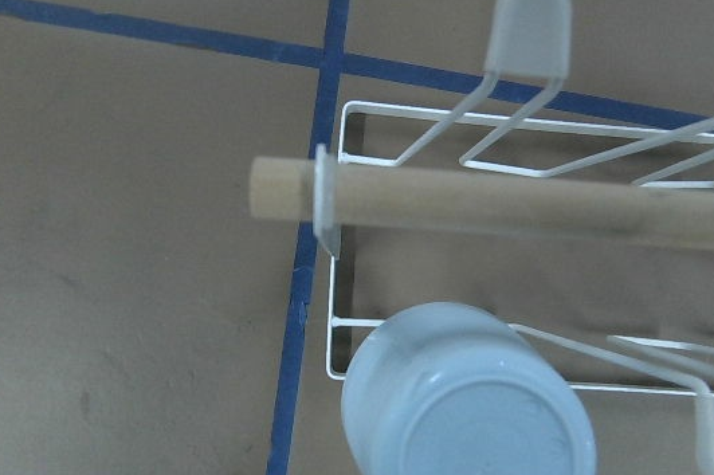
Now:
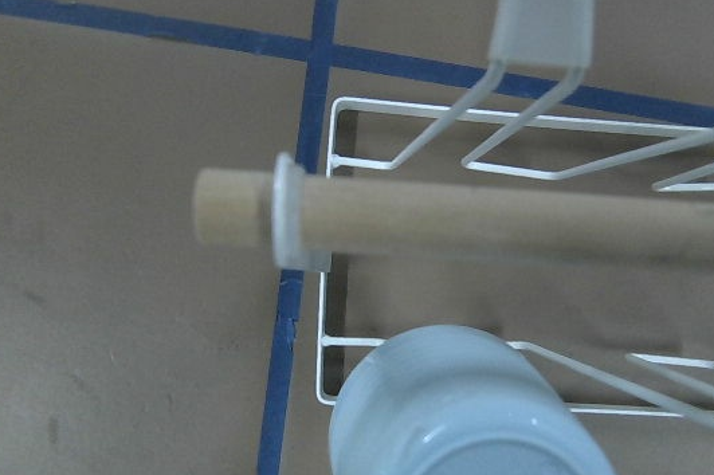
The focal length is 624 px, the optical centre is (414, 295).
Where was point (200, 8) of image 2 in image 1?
[223, 19]
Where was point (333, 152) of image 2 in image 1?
[343, 150]
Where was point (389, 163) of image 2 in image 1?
[394, 160]
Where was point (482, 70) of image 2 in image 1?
[479, 78]
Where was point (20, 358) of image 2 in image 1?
[56, 337]
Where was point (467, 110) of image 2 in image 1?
[465, 114]
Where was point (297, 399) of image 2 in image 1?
[308, 375]
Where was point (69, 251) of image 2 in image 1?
[101, 239]
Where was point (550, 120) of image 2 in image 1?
[536, 122]
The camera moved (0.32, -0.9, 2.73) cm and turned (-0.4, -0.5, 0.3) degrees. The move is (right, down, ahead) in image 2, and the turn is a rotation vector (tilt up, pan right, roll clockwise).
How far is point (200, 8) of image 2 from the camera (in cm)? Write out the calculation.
In image 1: (223, 19)
Lens distortion: small
Without the rotation = (223, 19) rotated by (0.4, 0.5, -0.3) degrees = (227, 16)
Disparity in x = 227 - 200 = 27 px
Pixels from centre = 227 - 414 = -187 px
Depth = (focal length × move right - pixels from centre × move ahead) / disparity = (624 × 0.32 - (-187) × 2.73) / 27 = (199.68 - (-510.51)) / 27 = 710.19 / 27 = 26.3 cm
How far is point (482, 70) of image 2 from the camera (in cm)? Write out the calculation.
In image 1: (479, 78)
Lens distortion: small
Without the rotation = (479, 78) rotated by (0.4, 0.5, -0.3) degrees = (484, 73)
Disparity in y = 73 - 70 = 3 px, too small to triangulate
Depth by eye ≈ 27.8 cm
